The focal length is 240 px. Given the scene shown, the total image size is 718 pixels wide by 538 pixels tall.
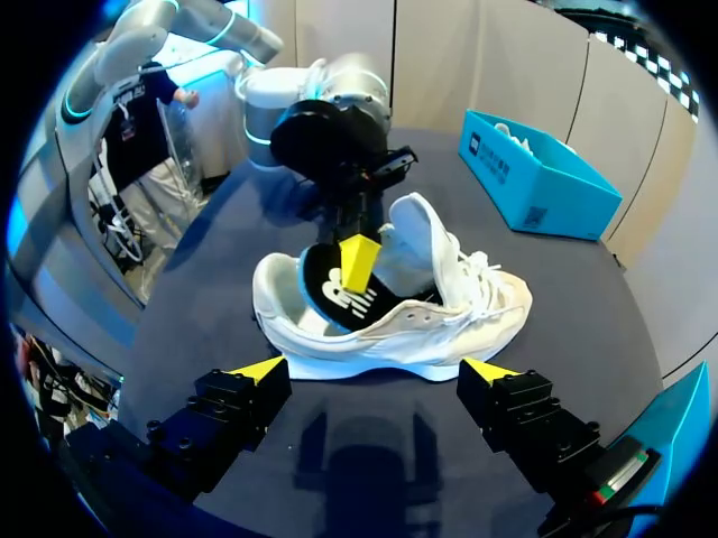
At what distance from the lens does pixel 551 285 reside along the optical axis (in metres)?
0.302

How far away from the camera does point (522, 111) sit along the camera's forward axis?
118.3cm

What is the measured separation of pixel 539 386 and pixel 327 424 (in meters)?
0.194

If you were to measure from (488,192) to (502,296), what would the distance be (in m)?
0.343

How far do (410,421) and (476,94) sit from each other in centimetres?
187.8

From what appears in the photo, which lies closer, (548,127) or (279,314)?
(279,314)

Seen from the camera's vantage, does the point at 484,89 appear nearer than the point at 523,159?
No

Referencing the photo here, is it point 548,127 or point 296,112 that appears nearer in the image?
point 296,112

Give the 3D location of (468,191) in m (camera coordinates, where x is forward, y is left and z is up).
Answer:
(0.455, -0.200, 0.181)

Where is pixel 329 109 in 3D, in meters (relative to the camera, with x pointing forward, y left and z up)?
(0.150, 0.036, 0.131)

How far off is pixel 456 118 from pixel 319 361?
1.796 meters

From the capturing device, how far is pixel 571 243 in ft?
1.216

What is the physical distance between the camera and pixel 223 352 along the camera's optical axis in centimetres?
22.9

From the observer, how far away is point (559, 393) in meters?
0.197

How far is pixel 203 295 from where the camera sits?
27.7cm

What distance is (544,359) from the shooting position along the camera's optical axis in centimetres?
22.8

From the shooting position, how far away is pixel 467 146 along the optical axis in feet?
1.724

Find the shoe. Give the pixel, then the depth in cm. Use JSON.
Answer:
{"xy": [448, 325], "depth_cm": 17.5}
